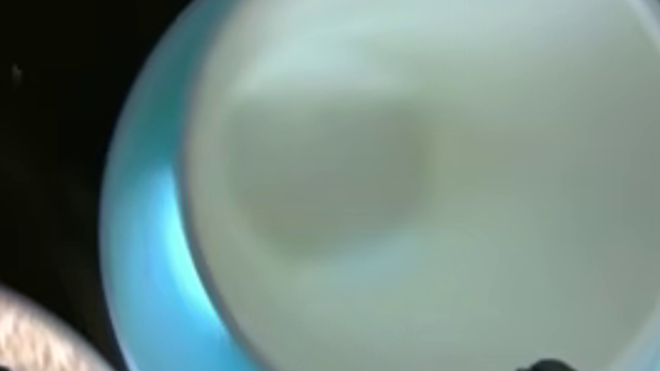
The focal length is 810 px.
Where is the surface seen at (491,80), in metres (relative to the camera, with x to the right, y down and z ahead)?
(0.037, -0.025, 0.192)

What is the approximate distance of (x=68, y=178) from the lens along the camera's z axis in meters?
0.180

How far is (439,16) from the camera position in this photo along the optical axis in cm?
18.3

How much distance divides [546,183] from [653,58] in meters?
0.040

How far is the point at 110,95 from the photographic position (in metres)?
0.181

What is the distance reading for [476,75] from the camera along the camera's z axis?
0.192 metres

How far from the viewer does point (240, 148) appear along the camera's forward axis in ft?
0.587

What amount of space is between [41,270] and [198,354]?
0.159 ft

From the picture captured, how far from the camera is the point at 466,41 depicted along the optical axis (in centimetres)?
18.7

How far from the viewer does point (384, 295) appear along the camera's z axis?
19.4 cm

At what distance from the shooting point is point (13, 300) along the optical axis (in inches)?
6.77

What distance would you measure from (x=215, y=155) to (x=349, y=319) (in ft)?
0.163

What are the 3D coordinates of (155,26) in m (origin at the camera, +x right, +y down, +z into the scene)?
(-0.040, -0.037, 0.182)

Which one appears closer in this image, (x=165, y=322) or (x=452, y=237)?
(x=165, y=322)

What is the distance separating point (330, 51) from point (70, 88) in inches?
2.34

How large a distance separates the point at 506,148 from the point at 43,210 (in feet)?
0.356

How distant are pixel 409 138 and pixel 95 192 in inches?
2.90

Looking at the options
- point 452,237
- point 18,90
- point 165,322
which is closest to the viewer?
point 165,322

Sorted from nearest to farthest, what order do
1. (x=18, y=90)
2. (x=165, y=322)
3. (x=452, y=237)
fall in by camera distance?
1. (x=165, y=322)
2. (x=18, y=90)
3. (x=452, y=237)

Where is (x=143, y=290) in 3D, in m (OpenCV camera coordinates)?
(-0.034, 0.019, 0.147)

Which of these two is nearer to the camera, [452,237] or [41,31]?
[41,31]

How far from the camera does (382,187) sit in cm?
19.2
